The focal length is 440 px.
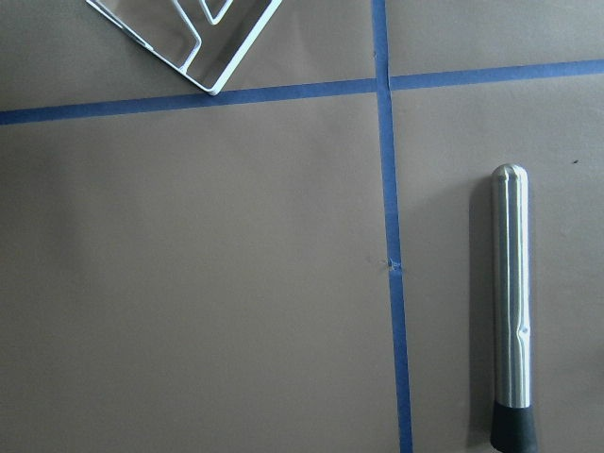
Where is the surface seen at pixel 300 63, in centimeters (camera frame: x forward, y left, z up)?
(31.8, 0.1, 12.0)

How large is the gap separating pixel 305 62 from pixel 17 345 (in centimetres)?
30.7

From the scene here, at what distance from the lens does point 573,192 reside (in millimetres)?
323

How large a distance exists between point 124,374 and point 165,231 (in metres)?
0.116

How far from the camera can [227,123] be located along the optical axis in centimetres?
32.2

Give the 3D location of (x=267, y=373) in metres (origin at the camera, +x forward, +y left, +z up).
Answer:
(0.337, 0.027, -0.111)

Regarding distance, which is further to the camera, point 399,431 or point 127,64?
point 399,431

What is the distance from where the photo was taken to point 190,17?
0.315 meters

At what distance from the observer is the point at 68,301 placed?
334 millimetres

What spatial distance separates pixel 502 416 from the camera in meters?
0.321

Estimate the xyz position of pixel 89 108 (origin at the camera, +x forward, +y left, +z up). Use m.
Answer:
(0.322, 0.157, 0.089)

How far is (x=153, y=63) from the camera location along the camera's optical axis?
31.9 cm

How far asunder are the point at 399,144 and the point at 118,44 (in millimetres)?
217

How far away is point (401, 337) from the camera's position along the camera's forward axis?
33.4 centimetres

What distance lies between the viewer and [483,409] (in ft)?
1.107

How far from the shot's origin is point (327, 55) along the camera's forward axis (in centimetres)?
31.7

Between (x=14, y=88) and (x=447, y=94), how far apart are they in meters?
0.317

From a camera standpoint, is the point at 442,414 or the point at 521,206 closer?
the point at 521,206

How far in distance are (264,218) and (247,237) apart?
19 mm

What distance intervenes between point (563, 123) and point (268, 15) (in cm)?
22.8

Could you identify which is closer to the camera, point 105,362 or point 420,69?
point 420,69
